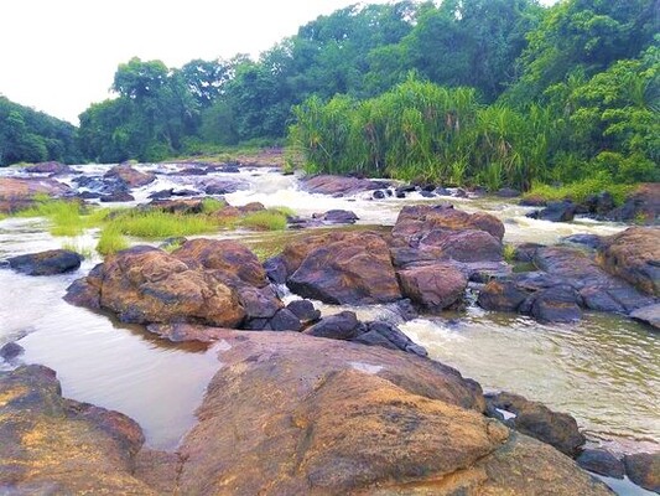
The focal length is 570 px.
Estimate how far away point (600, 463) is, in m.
4.090
